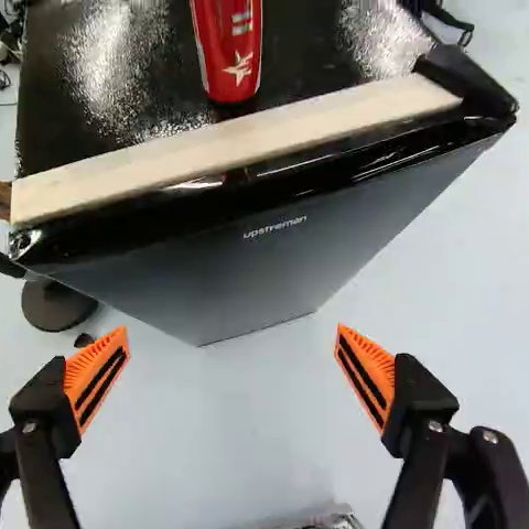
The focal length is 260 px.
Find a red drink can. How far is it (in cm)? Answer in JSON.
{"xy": [228, 54], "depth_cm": 22.0}
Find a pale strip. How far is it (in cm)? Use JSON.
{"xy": [241, 143], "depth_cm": 24.2}
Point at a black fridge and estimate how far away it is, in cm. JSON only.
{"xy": [207, 265], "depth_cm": 32.9}
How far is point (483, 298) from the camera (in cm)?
95.1
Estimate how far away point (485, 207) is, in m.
1.076
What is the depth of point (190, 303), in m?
0.452
